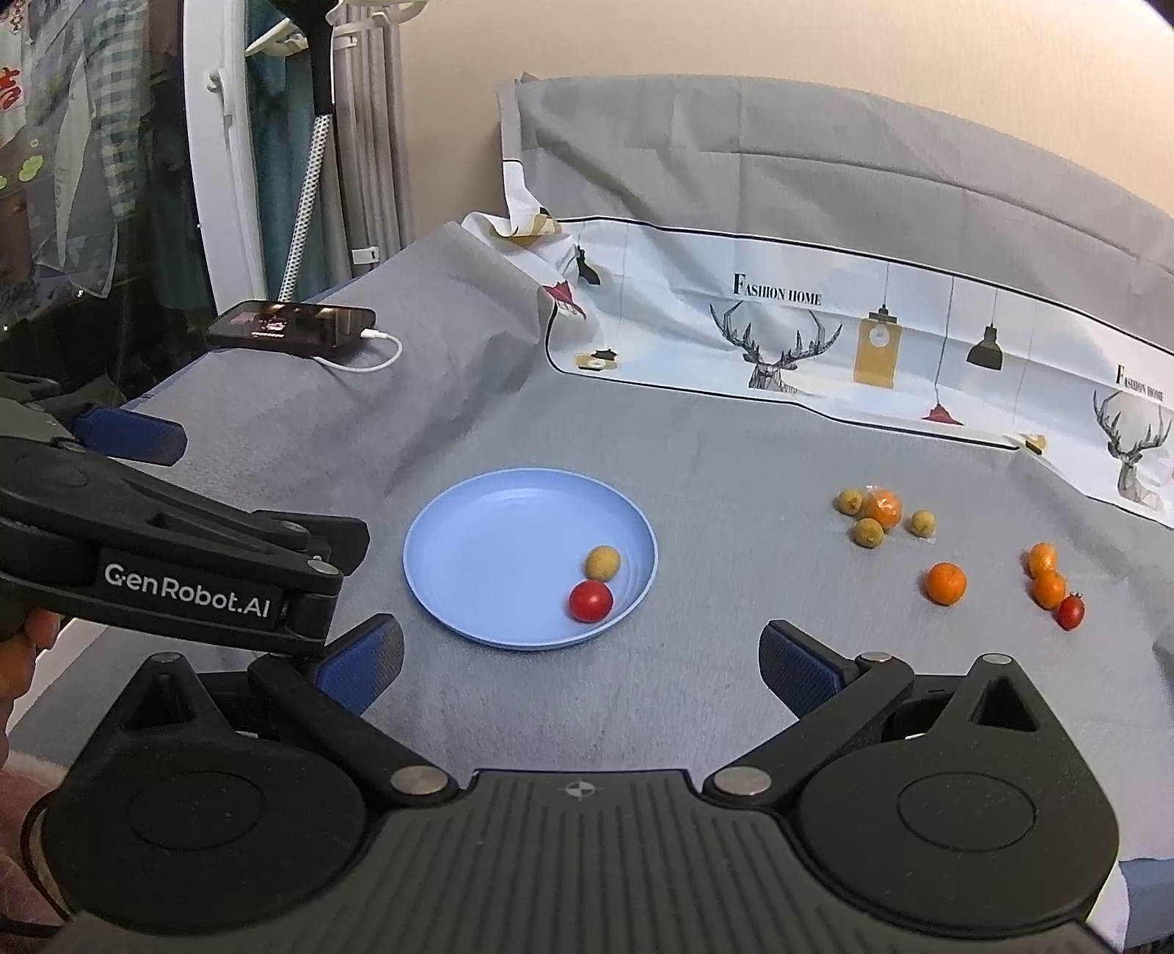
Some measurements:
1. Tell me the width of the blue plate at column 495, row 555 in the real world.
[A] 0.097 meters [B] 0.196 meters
[B] 0.196 meters
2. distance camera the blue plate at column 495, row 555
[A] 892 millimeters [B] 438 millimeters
[B] 438 millimeters
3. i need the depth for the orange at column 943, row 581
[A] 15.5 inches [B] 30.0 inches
[A] 15.5 inches
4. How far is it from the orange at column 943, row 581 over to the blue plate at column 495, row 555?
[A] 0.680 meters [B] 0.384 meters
[B] 0.384 meters
